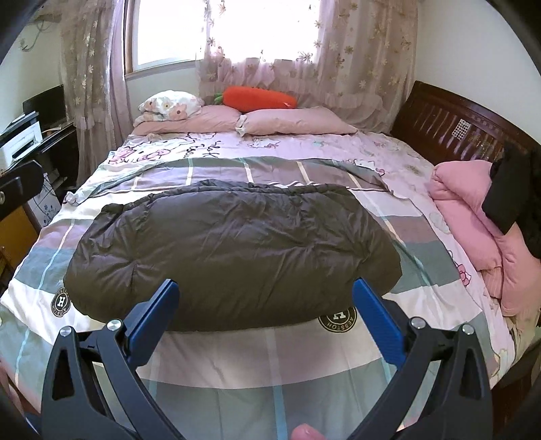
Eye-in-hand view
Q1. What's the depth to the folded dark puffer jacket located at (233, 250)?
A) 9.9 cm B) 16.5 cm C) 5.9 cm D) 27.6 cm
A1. D

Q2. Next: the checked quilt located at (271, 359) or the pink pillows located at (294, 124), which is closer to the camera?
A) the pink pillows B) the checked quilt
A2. B

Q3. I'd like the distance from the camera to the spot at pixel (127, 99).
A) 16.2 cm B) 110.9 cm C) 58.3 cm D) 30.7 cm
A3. B

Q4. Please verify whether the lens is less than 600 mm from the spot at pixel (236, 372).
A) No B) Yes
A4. B

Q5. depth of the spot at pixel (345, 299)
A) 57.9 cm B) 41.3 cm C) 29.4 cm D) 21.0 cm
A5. C

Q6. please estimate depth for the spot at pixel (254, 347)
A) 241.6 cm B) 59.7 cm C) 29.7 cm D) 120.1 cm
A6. C

